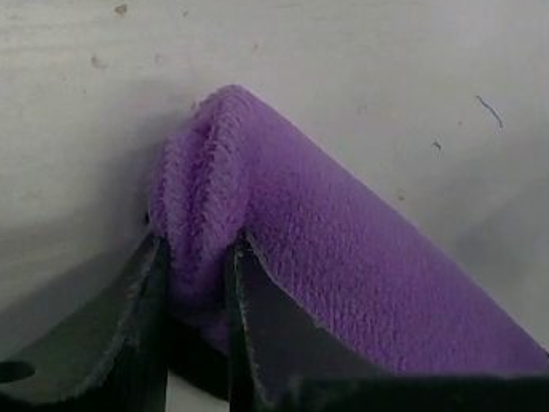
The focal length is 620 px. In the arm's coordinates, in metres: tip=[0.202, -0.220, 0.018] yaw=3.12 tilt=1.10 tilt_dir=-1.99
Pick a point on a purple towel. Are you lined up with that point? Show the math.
Purple towel: at (238, 170)
Spot straight below the gripper: (170, 240)
Offset right in the image ~ -0.003 m
Offset up in the image ~ 0.016 m
Image right, in the arm's axes = (cos(yaw), sin(yaw)) = (cos(3.12), sin(3.12)) = (-1.000, 0.022)
Image up, in the arm's axes = (-sin(yaw), cos(yaw)) = (-0.022, -1.000)
Move = offset right * image right + offset up * image up = -0.003 * (-1.000, 0.022) + 0.016 * (-0.022, -1.000) = (0.003, -0.016) m
New position = tip + move = (0.202, -0.220) + (0.003, -0.016) = (0.205, -0.236) m
Distance to move = sqrt(0.003**2 + (-0.016)**2) = 0.016 m
Lined up (within 0.02 m)? 0.016 < 0.02, so yes
